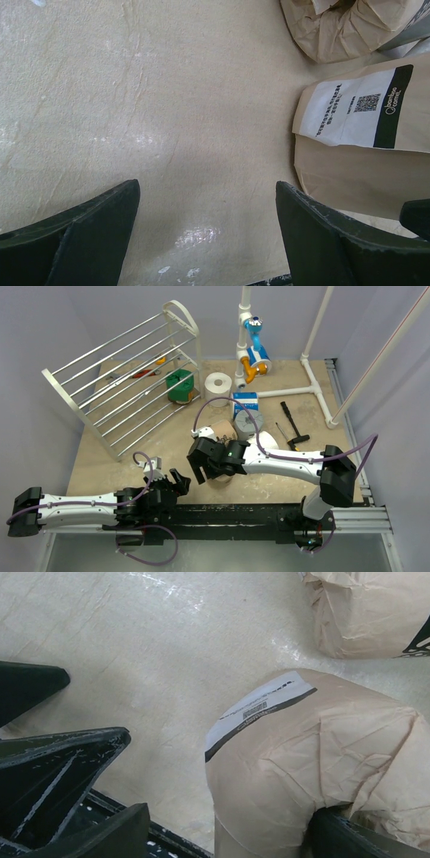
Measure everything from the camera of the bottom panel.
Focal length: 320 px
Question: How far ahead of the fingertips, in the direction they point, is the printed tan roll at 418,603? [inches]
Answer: 1.7 inches

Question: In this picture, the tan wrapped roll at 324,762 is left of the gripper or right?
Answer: right

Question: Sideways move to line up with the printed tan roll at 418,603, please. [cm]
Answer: 8.0 centimetres right

